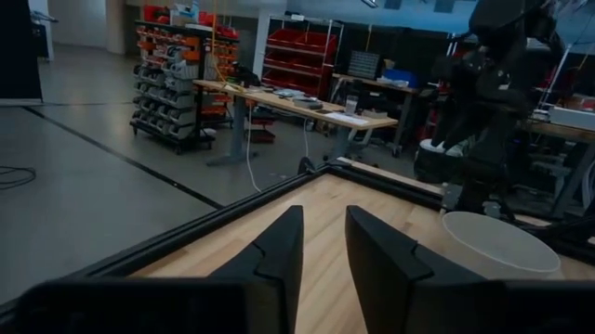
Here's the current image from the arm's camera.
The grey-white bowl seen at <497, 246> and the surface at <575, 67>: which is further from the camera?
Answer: The surface at <575, 67>
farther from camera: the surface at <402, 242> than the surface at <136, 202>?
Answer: Nope
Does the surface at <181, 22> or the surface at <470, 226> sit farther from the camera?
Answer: The surface at <181, 22>
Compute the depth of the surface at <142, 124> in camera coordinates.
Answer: About 12.6 feet
